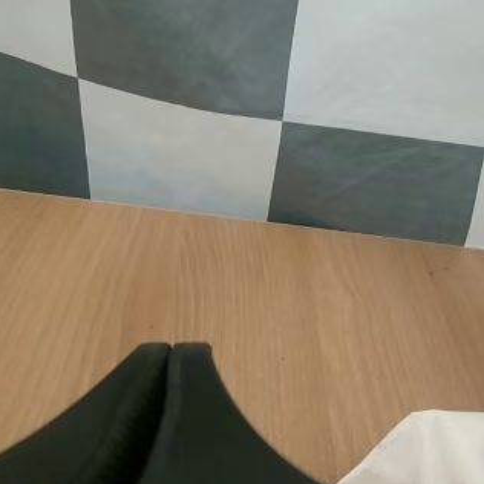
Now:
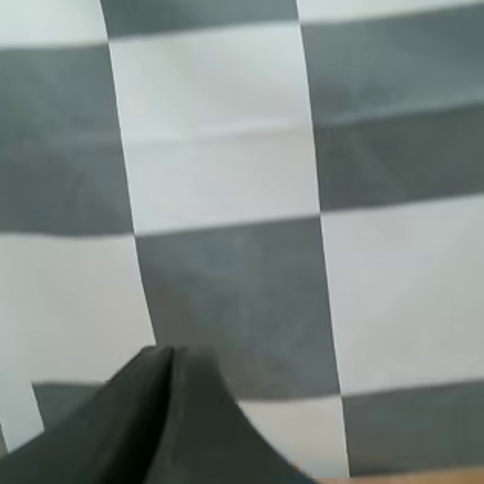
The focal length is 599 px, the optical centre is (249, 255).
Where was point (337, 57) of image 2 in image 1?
out of view
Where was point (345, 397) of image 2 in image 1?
[286, 124]
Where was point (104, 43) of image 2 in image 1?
out of view
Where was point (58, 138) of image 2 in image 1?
out of view
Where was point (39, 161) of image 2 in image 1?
out of view
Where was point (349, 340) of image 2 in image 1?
[309, 57]
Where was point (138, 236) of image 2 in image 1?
out of view
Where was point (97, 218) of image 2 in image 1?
out of view
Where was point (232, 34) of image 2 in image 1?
out of view
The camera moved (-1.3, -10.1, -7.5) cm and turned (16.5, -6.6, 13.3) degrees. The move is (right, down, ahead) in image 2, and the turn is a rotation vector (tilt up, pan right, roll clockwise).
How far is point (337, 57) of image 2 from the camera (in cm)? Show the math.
In image 1: out of view, so can't triangulate
Estimated depth ≈ 46.2 cm
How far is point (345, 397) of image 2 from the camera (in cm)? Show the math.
In image 1: (286, 124)
Lens distortion: small
Without the rotation = (286, 124) rotated by (-16.5, 6.6, -13.3) degrees = (343, 284)
Disparity in y = 284 − 397 = -113 px
Pixels from centre = 284 − 255 = 29 px
Depth = (focal length × move down − pixels from centre × move ahead) ÷ disparity = (599 × (-10.1) − 29 × (-7.5)) ÷ (-113) = (-6049.9 − (-217.5)) ÷ (-113) = -5832.4 ÷ (-113) = 51.6 cm
